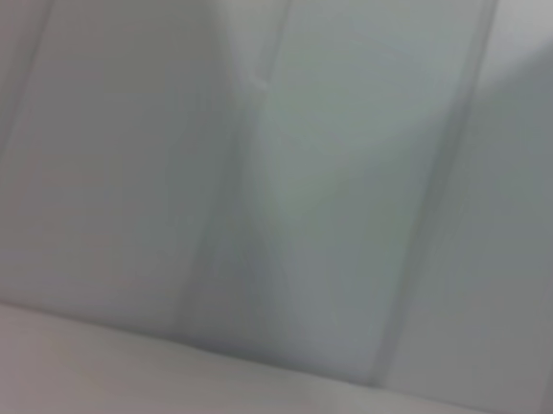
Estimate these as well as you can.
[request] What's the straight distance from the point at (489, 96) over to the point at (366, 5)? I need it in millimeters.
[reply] 116 mm.
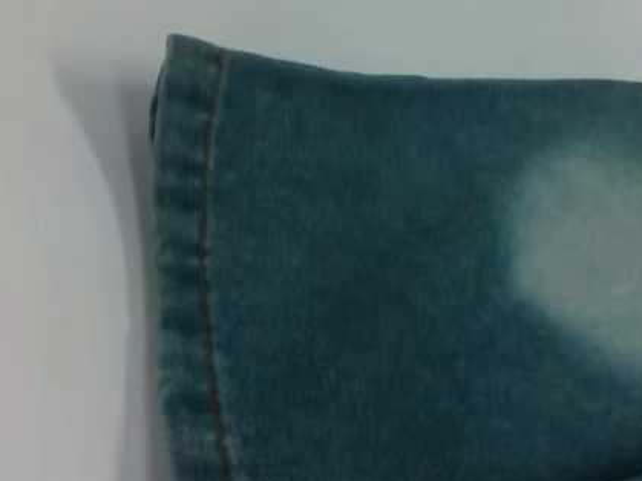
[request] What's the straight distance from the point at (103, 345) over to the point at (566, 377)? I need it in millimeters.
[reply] 140 mm.
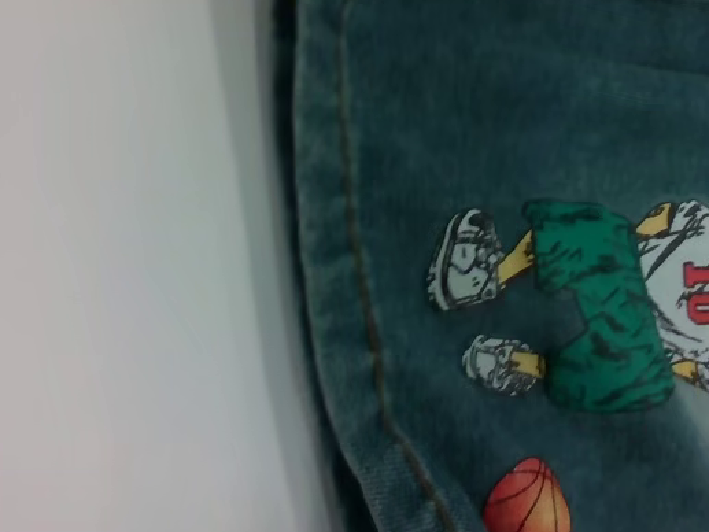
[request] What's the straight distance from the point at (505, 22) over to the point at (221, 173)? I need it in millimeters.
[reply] 88 mm.
